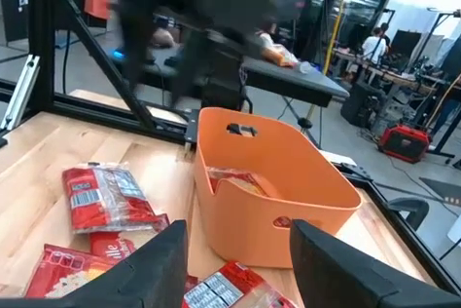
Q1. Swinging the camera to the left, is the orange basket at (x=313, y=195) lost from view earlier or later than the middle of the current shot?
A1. earlier

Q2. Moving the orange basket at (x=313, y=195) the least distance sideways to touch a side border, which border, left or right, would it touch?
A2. right

